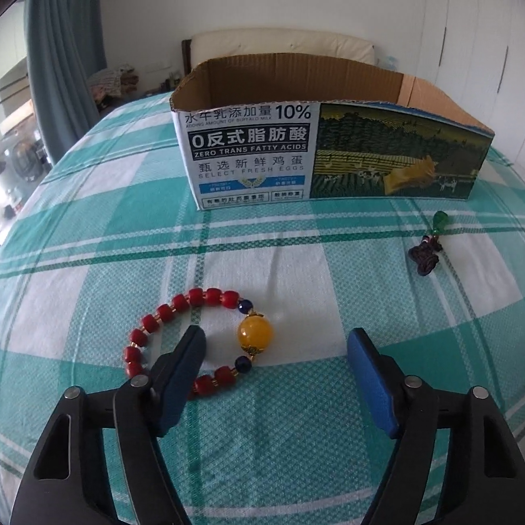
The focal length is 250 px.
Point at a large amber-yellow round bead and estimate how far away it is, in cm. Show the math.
Position in the image: (253, 330)
Opposite edges: (241, 346), (267, 320)
Span in the image = √((267 − 241)² + (346 − 320)²) = 37 px
Real span ≈ 1.7 cm
Depth = focal length × real span ÷ span in the image = 250 × 1.7 ÷ 37 = 11.5 cm
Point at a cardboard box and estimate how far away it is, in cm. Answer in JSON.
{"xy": [282, 126], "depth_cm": 13.7}
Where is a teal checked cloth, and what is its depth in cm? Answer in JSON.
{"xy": [112, 236], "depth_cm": 16.8}
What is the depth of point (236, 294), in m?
0.133
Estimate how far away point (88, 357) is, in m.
0.109
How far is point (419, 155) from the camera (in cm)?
16.1
